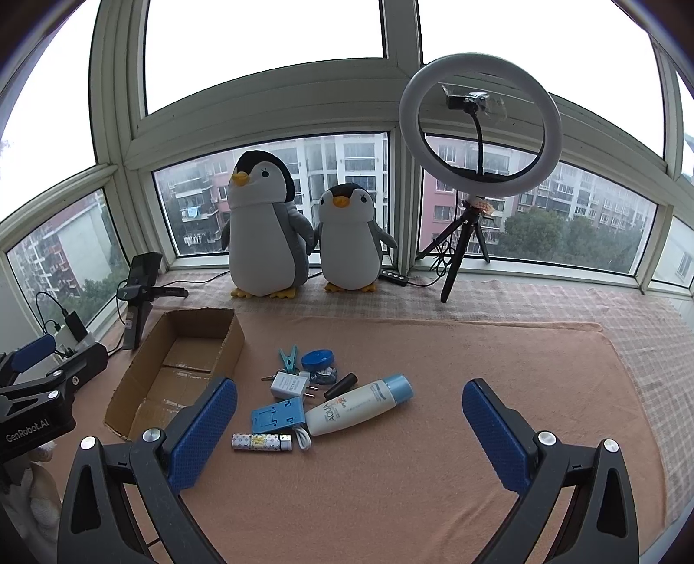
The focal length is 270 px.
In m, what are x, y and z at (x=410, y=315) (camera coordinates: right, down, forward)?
(0.113, 0.028, 0.483)

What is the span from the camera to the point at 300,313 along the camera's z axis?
50.3cm

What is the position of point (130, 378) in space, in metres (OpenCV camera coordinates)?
(-0.348, 0.125, 0.309)

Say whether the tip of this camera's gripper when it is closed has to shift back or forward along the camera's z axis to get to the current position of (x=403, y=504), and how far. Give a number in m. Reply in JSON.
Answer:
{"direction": "forward", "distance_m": 0.100}

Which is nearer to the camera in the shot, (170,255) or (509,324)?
(509,324)

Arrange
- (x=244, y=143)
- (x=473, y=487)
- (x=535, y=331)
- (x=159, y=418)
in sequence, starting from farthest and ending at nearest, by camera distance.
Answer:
(x=244, y=143) → (x=535, y=331) → (x=159, y=418) → (x=473, y=487)

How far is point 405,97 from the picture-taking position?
11.53 inches

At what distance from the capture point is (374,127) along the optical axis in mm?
432

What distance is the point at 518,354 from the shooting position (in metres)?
0.384

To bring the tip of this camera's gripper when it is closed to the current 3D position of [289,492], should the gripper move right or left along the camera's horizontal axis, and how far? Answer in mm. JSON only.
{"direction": "left", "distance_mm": 70}

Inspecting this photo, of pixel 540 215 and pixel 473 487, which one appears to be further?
pixel 540 215

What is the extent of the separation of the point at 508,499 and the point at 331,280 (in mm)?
490

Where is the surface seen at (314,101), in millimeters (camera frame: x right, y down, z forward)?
(-61, -353, 376)

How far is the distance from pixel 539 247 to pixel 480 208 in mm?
293

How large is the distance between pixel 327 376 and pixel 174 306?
432 mm

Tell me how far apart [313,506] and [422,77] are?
1.786 ft

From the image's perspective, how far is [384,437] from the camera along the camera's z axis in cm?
30.2

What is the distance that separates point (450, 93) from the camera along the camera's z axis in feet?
1.073

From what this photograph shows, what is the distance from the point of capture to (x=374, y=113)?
38.6cm

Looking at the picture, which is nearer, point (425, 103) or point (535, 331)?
point (425, 103)

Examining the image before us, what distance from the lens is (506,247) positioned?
0.577m

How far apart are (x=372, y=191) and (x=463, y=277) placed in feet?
0.919

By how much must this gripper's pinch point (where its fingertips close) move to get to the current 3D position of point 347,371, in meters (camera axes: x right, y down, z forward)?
(-0.002, 0.068, 0.260)

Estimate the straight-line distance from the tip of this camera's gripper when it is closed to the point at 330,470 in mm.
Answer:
216

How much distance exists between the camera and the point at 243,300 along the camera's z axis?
0.544 m

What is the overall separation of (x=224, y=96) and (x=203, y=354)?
499 millimetres

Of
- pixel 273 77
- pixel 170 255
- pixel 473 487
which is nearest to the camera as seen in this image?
pixel 473 487
